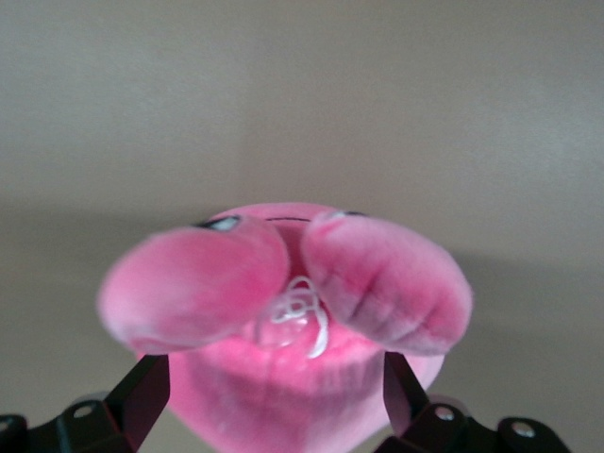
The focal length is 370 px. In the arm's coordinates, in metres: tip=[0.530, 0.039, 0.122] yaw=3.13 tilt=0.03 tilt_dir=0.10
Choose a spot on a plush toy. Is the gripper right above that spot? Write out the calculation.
Plush toy: pixel (276, 304)
Where the gripper would land: (285, 330)
Offset right in the image: about -0.004 m
Offset up in the image: about 0.015 m
Image right, in the arm's axes = (cos(yaw), sin(yaw)) = (cos(3.13), sin(3.13)) = (-1.000, 0.012)
Image up, in the arm's axes = (-sin(yaw), cos(yaw)) = (-0.012, -1.000)
Move = offset right * image right + offset up * image up = -0.004 * (-1.000, 0.012) + 0.015 * (-0.012, -1.000) = (0.004, -0.015) m
Target = tip + move = (0.530, 0.039) + (0.004, -0.015) = (0.534, 0.024) m
Length of the move = sqrt(0.004^2 + (-0.015)^2) = 0.016 m
Lined up (within 0.02 m)? 0.016 < 0.02, so yes
